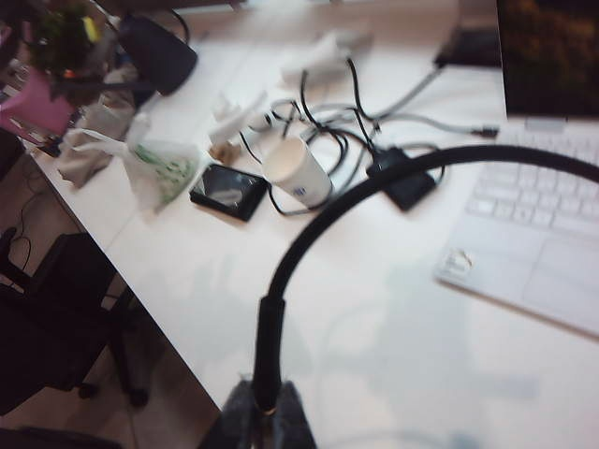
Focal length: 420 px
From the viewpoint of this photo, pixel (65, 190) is 50.9 in away.
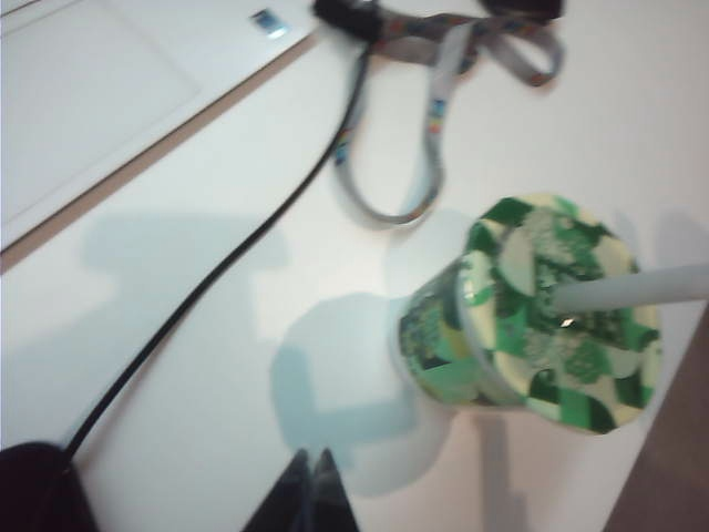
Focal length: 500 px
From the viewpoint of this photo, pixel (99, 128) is 8.9 in away.
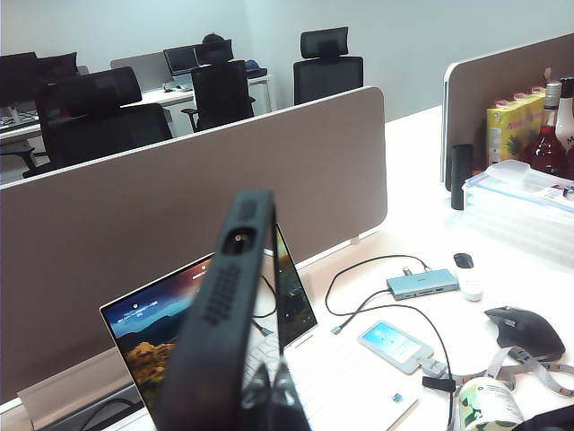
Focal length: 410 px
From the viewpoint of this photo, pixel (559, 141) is 37.5 in away.
